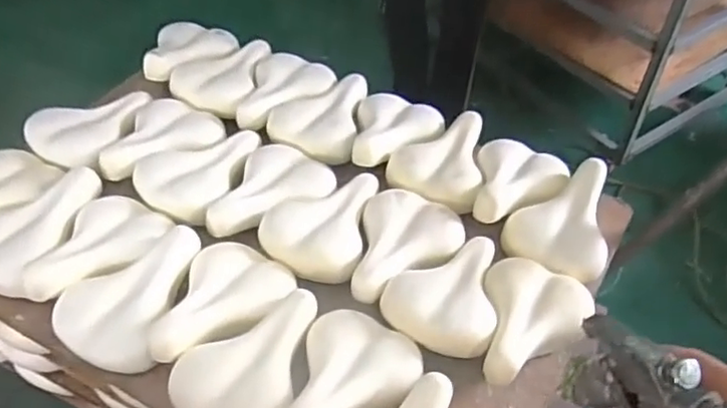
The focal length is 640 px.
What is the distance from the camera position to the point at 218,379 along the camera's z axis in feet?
2.788

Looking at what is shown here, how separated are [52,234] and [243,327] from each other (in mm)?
355

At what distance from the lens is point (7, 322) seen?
40.07 inches

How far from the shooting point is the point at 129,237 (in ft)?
3.537

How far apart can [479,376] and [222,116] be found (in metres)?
0.702

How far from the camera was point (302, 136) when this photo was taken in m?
1.235

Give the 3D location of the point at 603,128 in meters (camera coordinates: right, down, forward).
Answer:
(0.664, -0.202, 1.781)

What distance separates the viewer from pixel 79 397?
1138 millimetres

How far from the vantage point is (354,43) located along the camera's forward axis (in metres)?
2.389

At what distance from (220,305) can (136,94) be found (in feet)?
1.824

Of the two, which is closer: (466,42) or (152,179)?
(152,179)

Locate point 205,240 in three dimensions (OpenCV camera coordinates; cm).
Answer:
(-26.3, 6.4, 109.6)

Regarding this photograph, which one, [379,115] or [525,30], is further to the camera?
[525,30]

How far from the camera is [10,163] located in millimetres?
1164

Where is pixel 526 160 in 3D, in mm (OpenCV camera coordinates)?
(300, -75, 1183)

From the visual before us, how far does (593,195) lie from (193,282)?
680 millimetres

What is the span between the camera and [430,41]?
5.991 feet

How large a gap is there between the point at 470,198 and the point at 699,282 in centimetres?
85.4

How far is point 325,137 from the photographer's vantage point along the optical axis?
1225 mm

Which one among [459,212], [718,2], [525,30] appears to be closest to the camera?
[459,212]

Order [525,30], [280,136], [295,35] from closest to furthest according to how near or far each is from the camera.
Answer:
1. [280,136]
2. [525,30]
3. [295,35]

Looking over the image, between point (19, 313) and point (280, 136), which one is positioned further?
point (280, 136)

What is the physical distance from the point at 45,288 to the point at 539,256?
2.502 feet
